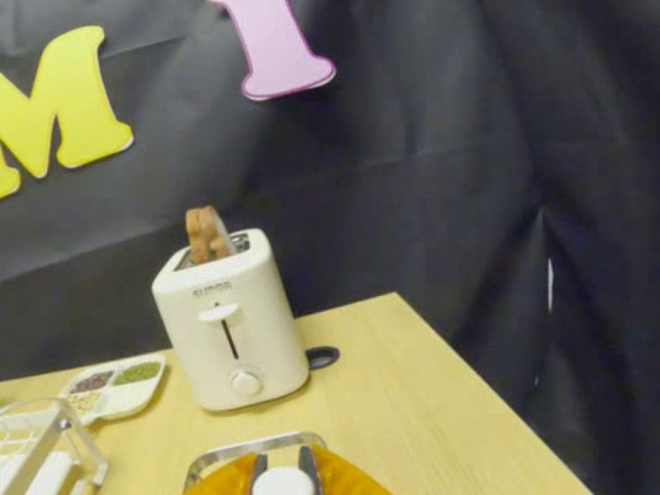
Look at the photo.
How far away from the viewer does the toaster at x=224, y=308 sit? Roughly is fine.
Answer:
Roughly 0.39 meters.
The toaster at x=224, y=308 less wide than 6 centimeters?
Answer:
No.
